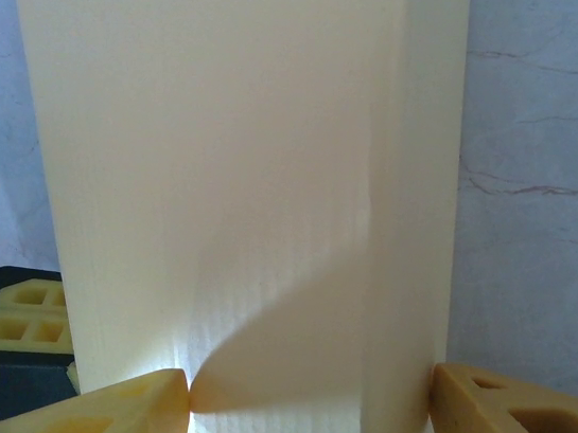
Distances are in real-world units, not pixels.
Operator: Measure pixel <513, 44> to pixel <231, 113>, straight line. Round it.
Robot: 6 cm
Operator: Estimate the camera's range to pixel <231, 113>. Round it.
Robot: 7 cm
Operator: Is the gap between the camera and the paper box at <243, 188> smaller than 3.2 cm? Yes or no?
Robot: no
Operator: Estimate depth: pixel <317, 16>. Round it.
Robot: 6 cm
Operator: Guess how far pixel <303, 148> is from the lens. Round it.
Robot: 7 cm
Operator: Which lies at a shorter distance from the camera: pixel <365, 285> or pixel <196, 345>?
Robot: pixel <365, 285>
Operator: What depth does the camera see pixel <513, 44> at? Round it.
Robot: 8 cm
Operator: How much distance separates the camera from pixel <1, 129>? Round it.
Robot: 24 cm
